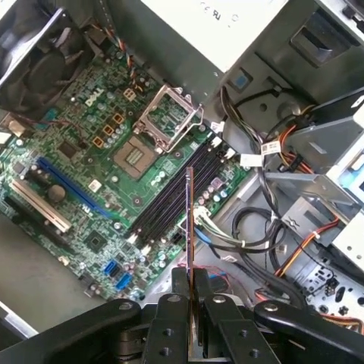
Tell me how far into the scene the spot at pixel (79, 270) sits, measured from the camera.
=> 0.363 meters
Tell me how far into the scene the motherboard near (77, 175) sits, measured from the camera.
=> 0.359 meters
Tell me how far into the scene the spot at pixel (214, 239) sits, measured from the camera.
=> 0.361 meters
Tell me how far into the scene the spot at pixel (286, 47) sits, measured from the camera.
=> 0.322 meters
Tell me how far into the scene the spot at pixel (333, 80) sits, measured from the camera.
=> 0.301 meters
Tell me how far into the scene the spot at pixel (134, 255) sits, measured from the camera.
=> 0.366 meters
